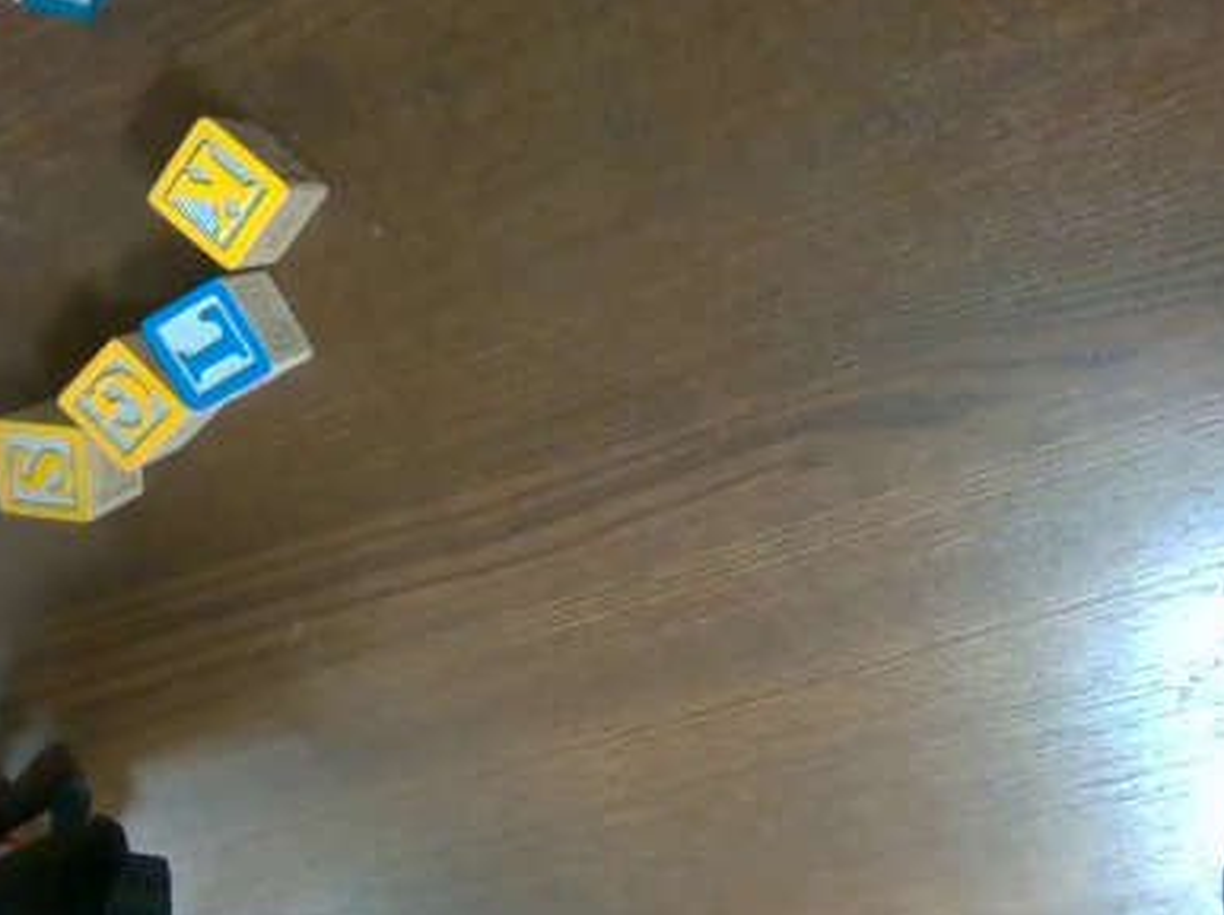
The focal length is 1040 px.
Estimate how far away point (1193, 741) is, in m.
0.346
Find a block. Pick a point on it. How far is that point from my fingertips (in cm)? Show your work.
Where the fingertips would meet: at (643, 884), depth ~ 9.5 cm
Block: at (58, 478), depth ~ 31.7 cm
Forward = object depth - fingertip depth = 31.7 - 9.5 = 22.2 cm
Right of the fingertips ~ -18.1 cm
Down from the fingertips ~ -4.3 cm
Total distance = sqrt(forward**2 + right**2 + down**2) = sqrt(22.2**2 + (-18.1)**2 + (-4.3)**2) = 29.0 cm
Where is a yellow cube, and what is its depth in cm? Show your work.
Pixel: (122, 401)
Edges: (91, 363), (174, 450)
Apparent span = sqrt((174 - 91)**2 + (450 - 363)**2) = 120 px
Physical span ~ 3.4 cm
Depth = focal length * physical span / apparent span = 1040 * 3.4 / 120 = 29.5 cm
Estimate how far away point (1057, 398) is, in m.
0.316
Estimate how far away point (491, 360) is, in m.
0.326
